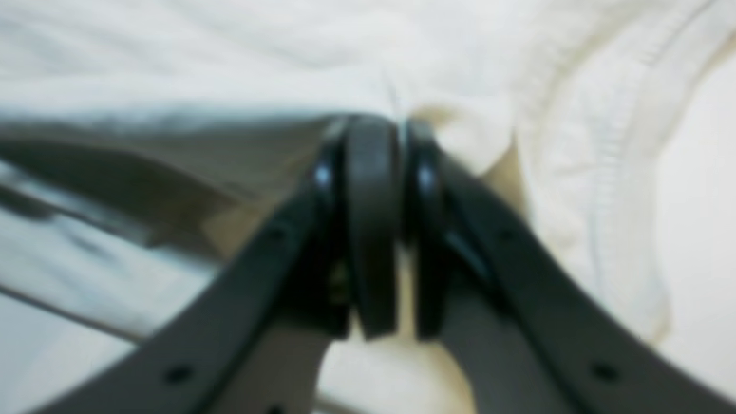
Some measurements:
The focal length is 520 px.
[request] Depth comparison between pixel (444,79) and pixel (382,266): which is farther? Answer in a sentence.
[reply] That's pixel (444,79).
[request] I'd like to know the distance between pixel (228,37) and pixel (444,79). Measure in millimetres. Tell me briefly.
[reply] Looks like 87 mm.
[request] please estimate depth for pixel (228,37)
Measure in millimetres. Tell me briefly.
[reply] Roughly 206 mm.
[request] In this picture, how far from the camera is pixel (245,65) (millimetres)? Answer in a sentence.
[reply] The camera is 205 mm from pixel (245,65).
